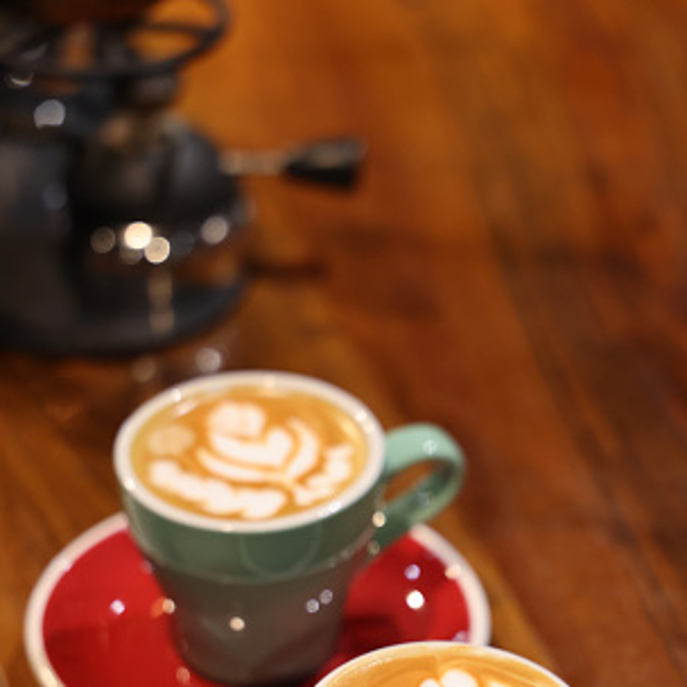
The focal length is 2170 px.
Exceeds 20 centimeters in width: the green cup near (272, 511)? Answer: no
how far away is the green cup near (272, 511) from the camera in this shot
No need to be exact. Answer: 69 centimeters
